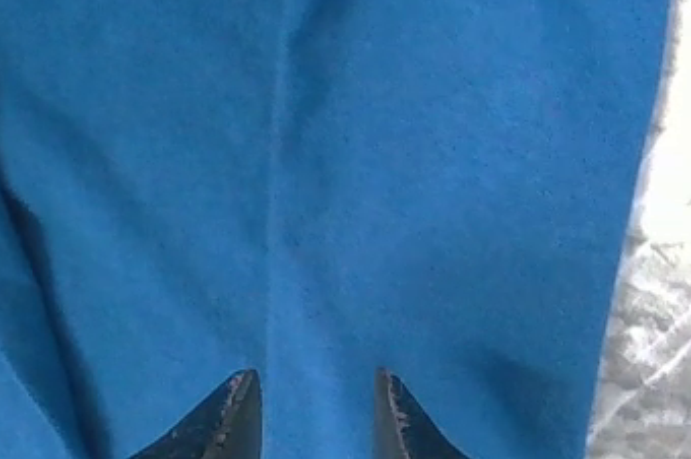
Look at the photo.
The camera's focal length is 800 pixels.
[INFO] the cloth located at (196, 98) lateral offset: 3 centimetres to the left
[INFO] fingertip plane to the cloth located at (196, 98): 7 centimetres
